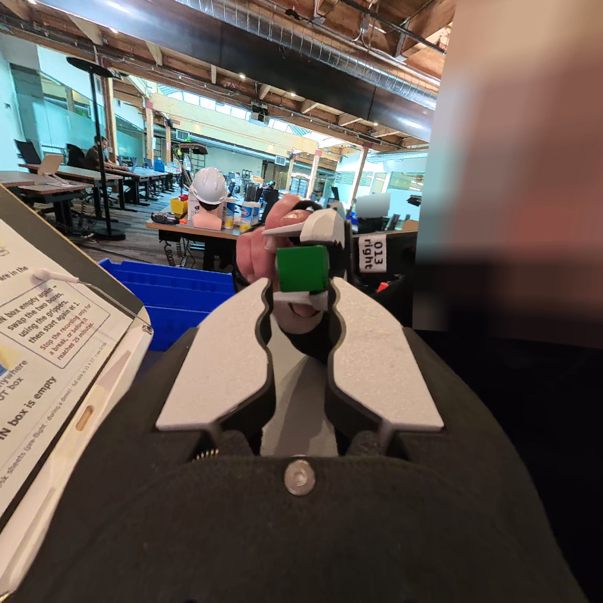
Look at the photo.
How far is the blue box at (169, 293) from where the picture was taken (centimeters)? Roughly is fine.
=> 63
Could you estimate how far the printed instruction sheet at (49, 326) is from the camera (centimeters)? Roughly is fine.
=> 19
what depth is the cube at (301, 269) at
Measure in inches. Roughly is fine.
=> 5
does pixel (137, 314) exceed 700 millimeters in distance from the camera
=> no
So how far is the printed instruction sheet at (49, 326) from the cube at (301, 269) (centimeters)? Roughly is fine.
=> 20
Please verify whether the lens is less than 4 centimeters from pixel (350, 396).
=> no
